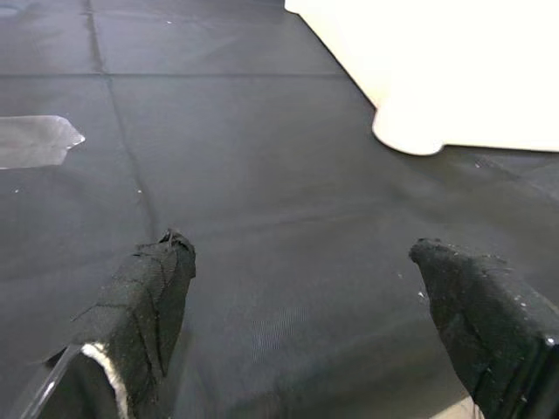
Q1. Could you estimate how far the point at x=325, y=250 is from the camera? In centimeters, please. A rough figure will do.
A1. about 19 centimeters

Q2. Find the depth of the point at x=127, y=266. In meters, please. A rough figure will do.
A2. about 0.08 meters

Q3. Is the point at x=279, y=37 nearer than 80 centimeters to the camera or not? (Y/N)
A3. Y

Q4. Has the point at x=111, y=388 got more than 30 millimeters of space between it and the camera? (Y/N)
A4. Y

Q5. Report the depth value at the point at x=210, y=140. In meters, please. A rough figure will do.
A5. about 0.25 meters

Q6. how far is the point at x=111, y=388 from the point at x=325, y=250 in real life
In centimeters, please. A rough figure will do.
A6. about 14 centimeters

